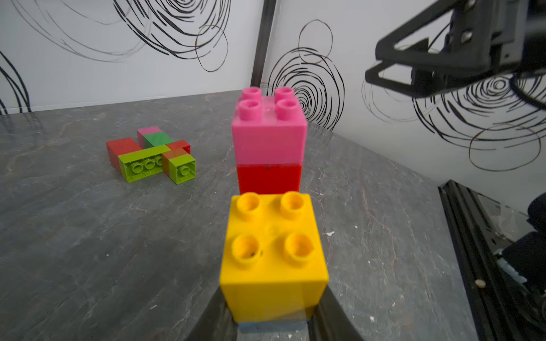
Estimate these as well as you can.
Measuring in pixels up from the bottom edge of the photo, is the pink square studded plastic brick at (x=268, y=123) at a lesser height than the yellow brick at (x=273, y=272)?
no
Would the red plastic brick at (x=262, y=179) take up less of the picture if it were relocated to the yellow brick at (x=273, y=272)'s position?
no
